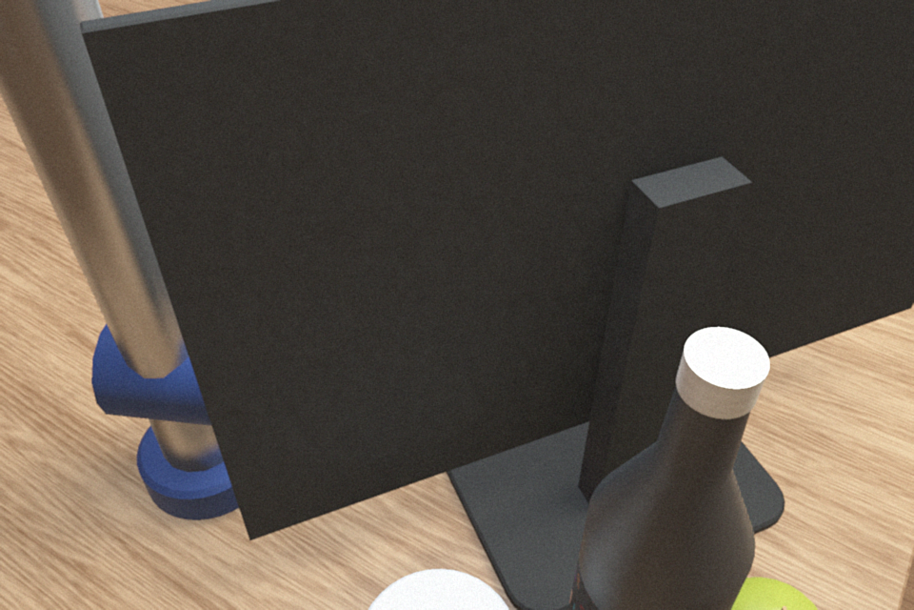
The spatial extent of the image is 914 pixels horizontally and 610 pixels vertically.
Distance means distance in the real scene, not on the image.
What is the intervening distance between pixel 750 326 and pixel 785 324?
35mm

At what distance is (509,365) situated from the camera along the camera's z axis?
47.6 cm

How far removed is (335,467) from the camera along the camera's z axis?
0.473m

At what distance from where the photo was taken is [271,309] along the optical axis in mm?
377

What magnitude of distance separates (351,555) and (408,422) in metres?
0.152

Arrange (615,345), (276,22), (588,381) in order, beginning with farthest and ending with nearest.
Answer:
1. (588,381)
2. (615,345)
3. (276,22)

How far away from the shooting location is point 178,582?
55.6 cm

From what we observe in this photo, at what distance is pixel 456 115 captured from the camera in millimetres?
348

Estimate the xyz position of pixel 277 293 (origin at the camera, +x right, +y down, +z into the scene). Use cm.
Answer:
(-8.2, -0.5, 37.2)

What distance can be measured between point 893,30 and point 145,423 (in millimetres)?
579

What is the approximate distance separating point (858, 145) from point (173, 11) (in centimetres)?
38.1

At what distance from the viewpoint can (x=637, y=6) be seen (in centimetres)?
34.9

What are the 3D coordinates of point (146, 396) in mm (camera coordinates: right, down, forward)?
(-195, 57, 514)

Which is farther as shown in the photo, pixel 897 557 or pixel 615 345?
pixel 897 557

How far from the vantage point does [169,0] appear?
1.241 metres

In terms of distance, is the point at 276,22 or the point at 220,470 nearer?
the point at 276,22

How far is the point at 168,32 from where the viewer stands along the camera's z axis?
11.00 inches

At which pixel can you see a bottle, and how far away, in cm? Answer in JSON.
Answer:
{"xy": [679, 494], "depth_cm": 33.2}
